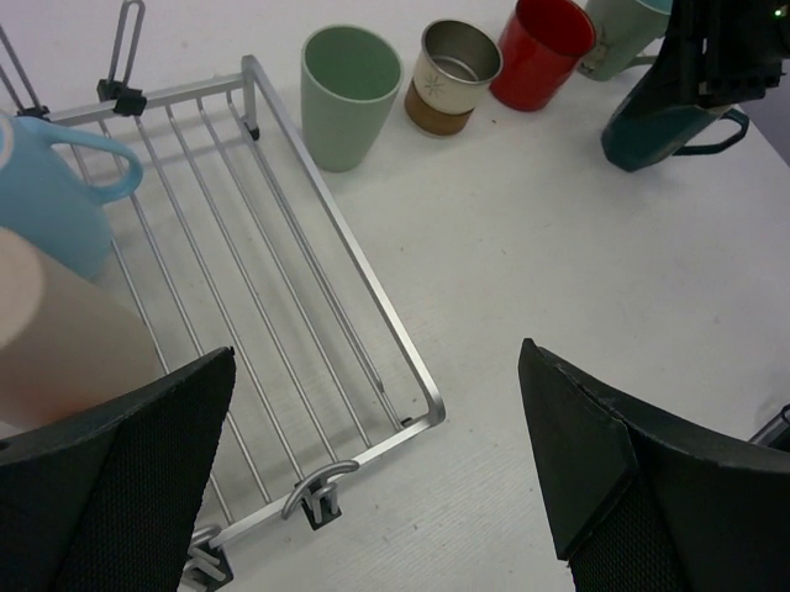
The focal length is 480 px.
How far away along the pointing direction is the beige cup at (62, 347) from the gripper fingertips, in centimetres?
Around 3.9 centimetres

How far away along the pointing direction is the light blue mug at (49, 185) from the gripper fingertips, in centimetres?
Around 13.1 centimetres

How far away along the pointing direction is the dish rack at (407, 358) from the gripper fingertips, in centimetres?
Around 9.3 centimetres

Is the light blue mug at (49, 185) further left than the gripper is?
Yes

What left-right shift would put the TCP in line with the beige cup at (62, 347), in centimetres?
Left by 13.4 centimetres

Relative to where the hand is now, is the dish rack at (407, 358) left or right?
Right

